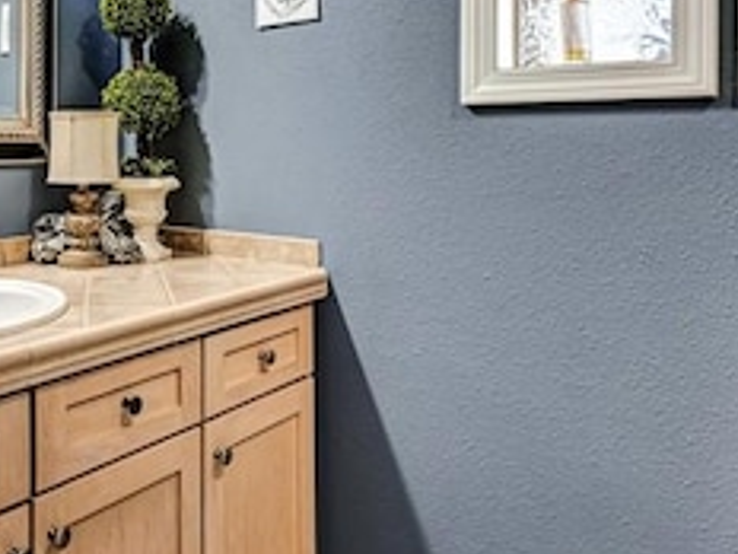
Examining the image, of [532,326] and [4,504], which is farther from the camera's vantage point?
[532,326]

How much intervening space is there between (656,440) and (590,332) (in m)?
0.20

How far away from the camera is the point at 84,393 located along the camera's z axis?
121 cm

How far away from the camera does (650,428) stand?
165 cm

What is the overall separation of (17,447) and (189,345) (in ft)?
1.31

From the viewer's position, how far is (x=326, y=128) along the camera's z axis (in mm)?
1821

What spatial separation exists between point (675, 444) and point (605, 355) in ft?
0.57

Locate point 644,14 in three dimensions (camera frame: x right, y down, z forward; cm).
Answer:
(49, -50, 161)

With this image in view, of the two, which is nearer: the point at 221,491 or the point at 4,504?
the point at 4,504

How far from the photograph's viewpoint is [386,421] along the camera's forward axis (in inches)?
73.3

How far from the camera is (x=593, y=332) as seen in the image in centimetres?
166

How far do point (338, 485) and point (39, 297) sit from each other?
85cm

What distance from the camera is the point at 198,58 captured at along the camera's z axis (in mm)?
1934

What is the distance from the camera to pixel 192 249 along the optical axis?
2021mm

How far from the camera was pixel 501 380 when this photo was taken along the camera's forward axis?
1.75 m

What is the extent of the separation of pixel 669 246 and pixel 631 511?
0.48m

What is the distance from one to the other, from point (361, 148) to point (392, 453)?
0.66 metres

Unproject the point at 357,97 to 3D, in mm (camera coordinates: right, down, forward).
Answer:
(-35, -405, 1778)

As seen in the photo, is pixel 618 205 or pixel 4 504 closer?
pixel 4 504

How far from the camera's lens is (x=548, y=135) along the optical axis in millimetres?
1634

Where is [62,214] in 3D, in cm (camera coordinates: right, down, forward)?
(-76, -15, 186)
